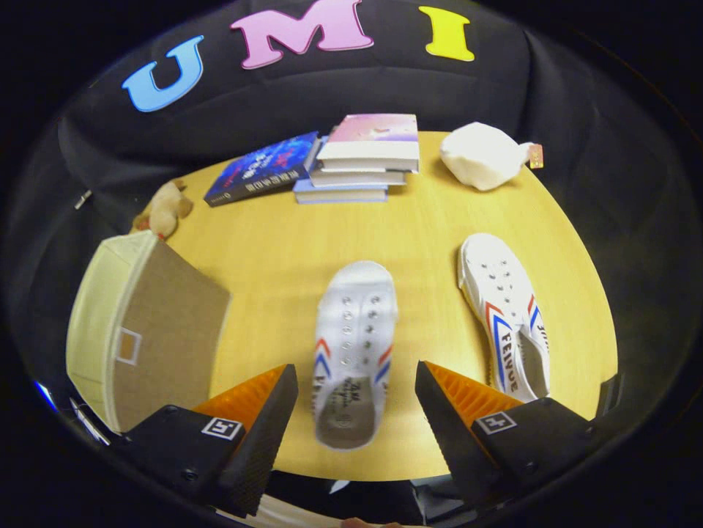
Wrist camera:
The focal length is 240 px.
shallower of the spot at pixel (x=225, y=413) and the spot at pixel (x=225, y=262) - the spot at pixel (x=225, y=413)
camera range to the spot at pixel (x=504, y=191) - 38.7 centimetres
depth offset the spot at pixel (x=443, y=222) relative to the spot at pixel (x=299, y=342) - 8.2 centimetres
